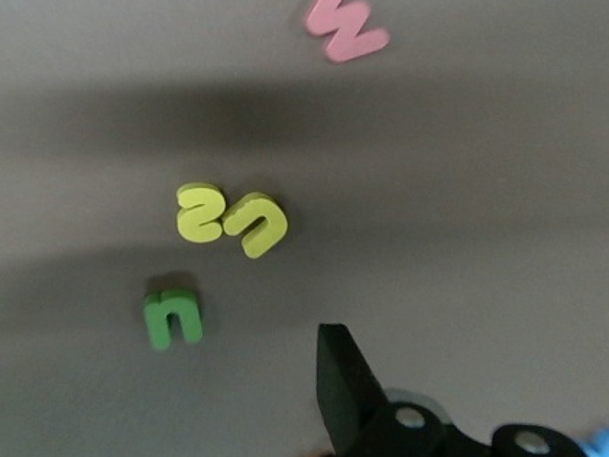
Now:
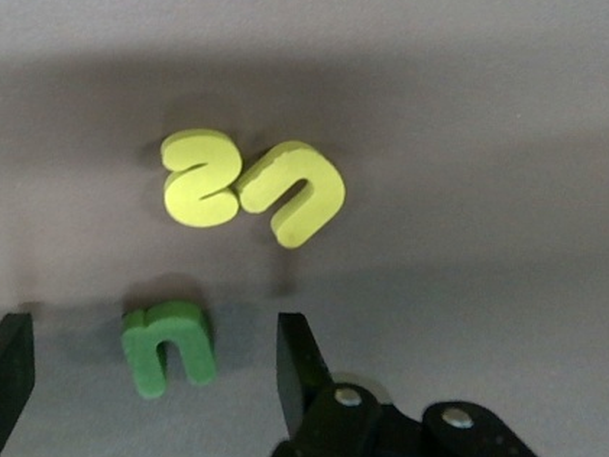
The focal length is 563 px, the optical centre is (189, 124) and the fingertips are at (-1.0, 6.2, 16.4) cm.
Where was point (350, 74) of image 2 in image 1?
[295, 151]
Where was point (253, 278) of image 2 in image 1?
[229, 274]
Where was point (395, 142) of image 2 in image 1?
[320, 196]
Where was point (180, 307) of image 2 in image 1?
[182, 291]
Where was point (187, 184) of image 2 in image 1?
[191, 216]
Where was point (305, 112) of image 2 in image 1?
[266, 174]
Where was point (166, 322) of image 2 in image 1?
[172, 300]
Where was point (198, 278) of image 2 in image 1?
[195, 272]
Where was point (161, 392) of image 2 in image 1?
[167, 347]
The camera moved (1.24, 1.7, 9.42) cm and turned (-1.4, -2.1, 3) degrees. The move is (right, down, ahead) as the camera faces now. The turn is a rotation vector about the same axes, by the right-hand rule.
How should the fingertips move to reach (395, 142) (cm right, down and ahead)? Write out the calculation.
Match in image 1: (320, 196)
Lens distortion: small
Without the rotation = (320, 196) rotated by (1.4, 2.1, -3) degrees = (345, 175)
Parallax in x = 345 - 395 = -50 px
Pixels from centre = 345 - 189 = 156 px
Depth = (focal length * move right - pixels from centre * move ahead) / parallax = (563 * 1.24 - 156 * 9.42) / (-50) = (698.12 - 1469.52) / (-50) = -771.4 / (-50) = 15.4 cm
Right of the camera = (x - centre x) * depth / focal length = (395 - 189) * 15.4 / 563 = 5.6 cm
Down from the camera = (y - centre y) * depth / focal length = (142 - 124) * 15.4 / 563 = 0.5 cm
Offset = (right, down, depth) - fingertips = (5.6, 0.5, 15.4) - (-1.0, 6.2, 16.4) = (6.6, -5.7, -1.0) cm
Between the fingers? no
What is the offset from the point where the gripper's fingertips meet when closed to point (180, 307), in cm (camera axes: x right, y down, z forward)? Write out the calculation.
Match in image 1: (182, 291)
Lens distortion: small
Without the rotation = (182, 291) rotated by (1.4, 2.1, -3) degrees = (211, 276)
Parallax in x = 211 - 180 = 31 px
Pixels from centre = 211 - 189 = 22 px
Depth = (focal length * move right - pixels from centre * move ahead) / parallax = (563 * 1.24 - 22 * 9.42) / 31 = (698.12 - 207.24) / 31 = 490.88 / 31 = 15.8 cm
Right of the camera = (x - centre x) * depth / focal length = (180 - 189) * 15.8 / 563 = -0.3 cm
Down from the camera = (y - centre y) * depth / focal length = (307 - 124) * 15.8 / 563 = 5.1 cm
Offset = (right, down, depth) - fingertips = (-0.3, 5.1, 15.8) - (-1.0, 6.2, 16.4) = (0.7, -1.1, -0.6) cm
Between the fingers? maybe
